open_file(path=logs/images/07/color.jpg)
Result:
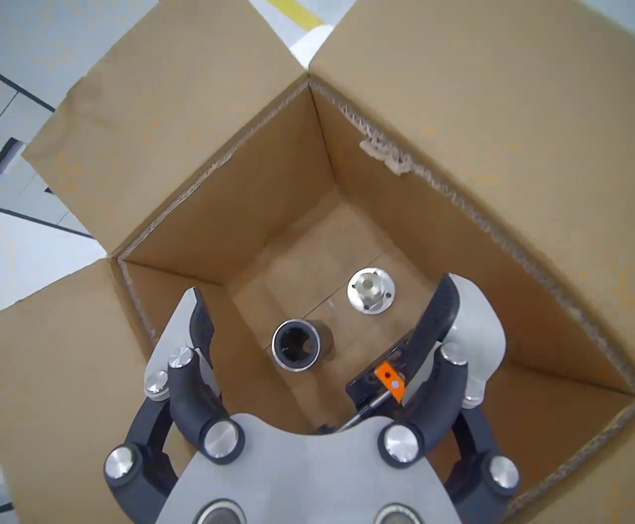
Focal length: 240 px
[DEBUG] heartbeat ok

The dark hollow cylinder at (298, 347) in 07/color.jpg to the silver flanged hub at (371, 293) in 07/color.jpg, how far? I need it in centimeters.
10.4

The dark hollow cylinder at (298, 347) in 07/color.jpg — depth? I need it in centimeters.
26.2

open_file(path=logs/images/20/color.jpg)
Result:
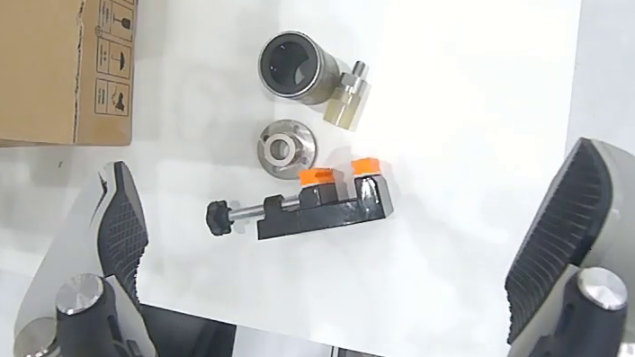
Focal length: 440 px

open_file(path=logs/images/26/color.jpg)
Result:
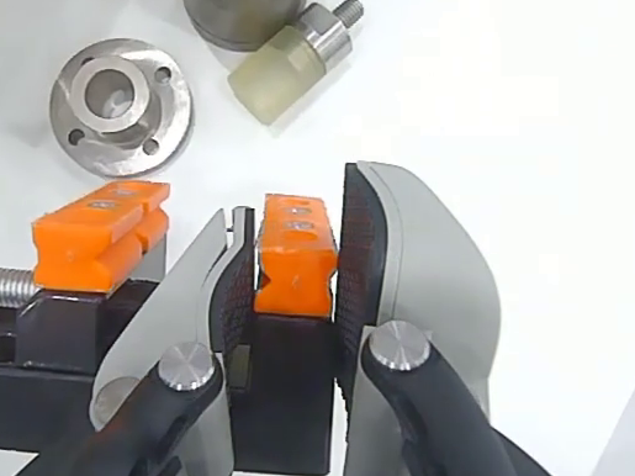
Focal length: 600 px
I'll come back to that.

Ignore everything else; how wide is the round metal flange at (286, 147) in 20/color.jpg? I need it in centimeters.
5.4

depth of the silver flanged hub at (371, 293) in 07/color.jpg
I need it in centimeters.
28.7

